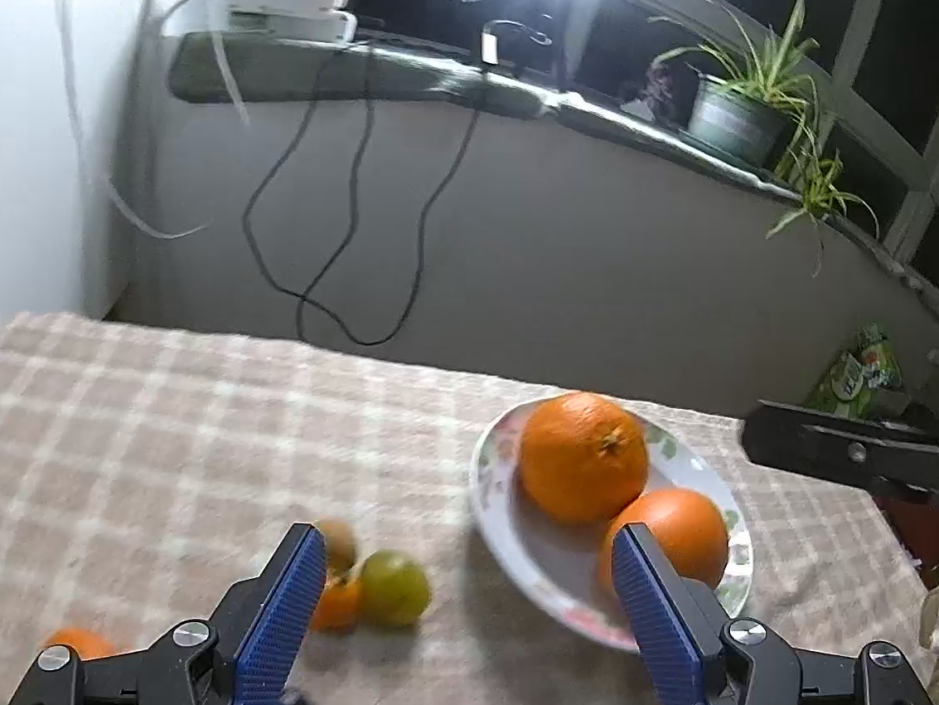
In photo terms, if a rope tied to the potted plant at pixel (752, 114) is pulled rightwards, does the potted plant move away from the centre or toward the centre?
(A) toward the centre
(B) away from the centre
B
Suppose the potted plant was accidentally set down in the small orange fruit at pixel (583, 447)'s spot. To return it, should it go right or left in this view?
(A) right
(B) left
A
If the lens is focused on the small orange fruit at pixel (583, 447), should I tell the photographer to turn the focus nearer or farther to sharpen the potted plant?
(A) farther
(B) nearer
A
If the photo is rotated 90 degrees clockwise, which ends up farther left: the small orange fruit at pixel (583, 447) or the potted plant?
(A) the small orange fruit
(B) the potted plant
A
